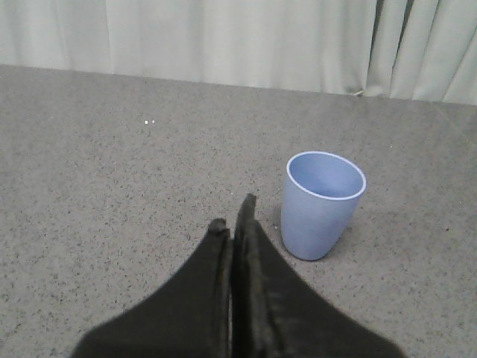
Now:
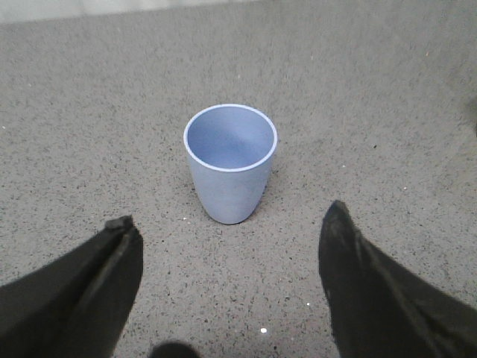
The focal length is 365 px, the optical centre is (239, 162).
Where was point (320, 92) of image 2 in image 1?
[396, 174]
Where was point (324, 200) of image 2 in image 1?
[394, 262]
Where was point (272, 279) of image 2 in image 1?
hidden
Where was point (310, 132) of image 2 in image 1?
[385, 203]
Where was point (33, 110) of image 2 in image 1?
[153, 139]
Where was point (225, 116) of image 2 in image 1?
[320, 162]
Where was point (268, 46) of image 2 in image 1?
[352, 130]
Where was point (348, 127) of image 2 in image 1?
[422, 207]
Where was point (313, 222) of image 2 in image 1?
[382, 278]
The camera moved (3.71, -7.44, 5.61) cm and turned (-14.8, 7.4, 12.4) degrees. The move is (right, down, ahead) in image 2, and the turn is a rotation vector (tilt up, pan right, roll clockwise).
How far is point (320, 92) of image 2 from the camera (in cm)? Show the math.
Same point in image 1: (396, 174)
Lens distortion: small
Without the rotation = (396, 174) rotated by (14.8, -7.4, -12.4) degrees = (336, 51)
Parallax in y = 51 - 92 = -41 px
Pixels from centre = 51 - 162 = -111 px
Depth = (focal length × move down - pixels from centre × move ahead) / parallax = (365 × (-7.44) - (-111) × 5.61) / (-41) = (-2715.6 - (-622.71)) / (-41) = -2092.89 / (-41) = 51.0 cm
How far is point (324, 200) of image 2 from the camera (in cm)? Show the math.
Same point in image 1: (394, 262)
Lens distortion: small
Without the rotation = (394, 262) rotated by (14.8, -7.4, -12.4) degrees = (345, 136)
Parallax in y = 136 - 200 = -64 px
Pixels from centre = 136 - 162 = -26 px
Depth = (focal length × move down - pixels from centre × move ahead) / parallax = (365 × (-7.44) - (-26) × 5.61) / (-64) = (-2715.6 - (-145.86)) / (-64) = -2569.74 / (-64) = 40.2 cm
